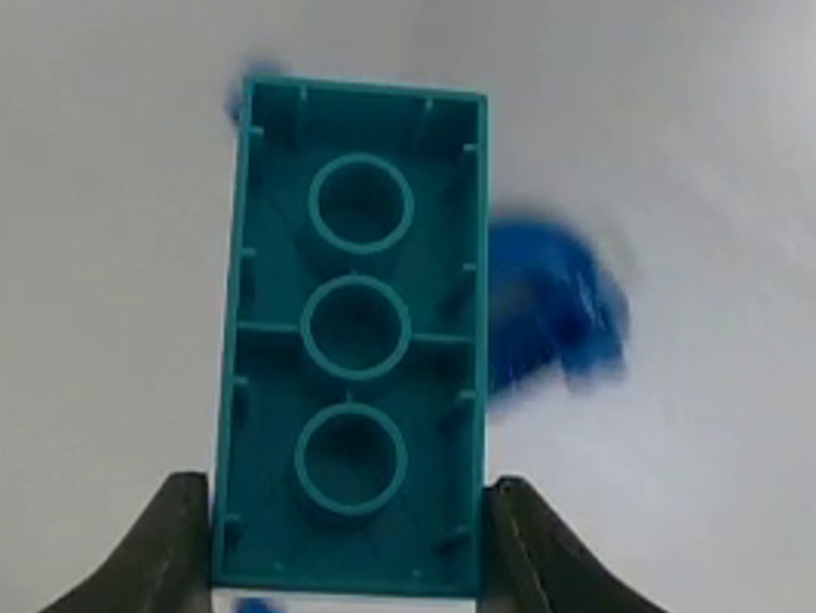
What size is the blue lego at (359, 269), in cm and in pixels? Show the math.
Physical size: about 6.3 cm
Endpoints: (343, 593), (369, 88)
Size in pixels = sqrt((369 - 343)^2 + (593 - 88)^2) = 506 px
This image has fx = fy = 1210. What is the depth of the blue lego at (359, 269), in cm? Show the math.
Distance from the camera = focal length * physical size / size in pixels = 1210 * 6.3 / 506 = 15.1 cm
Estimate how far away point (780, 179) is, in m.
0.283
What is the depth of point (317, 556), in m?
0.141
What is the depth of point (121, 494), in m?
0.360
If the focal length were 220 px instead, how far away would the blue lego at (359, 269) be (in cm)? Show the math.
Distance from the camera = focal length * physical size / size in pixels = 220 * 6.3 / 506 = 2.7 cm
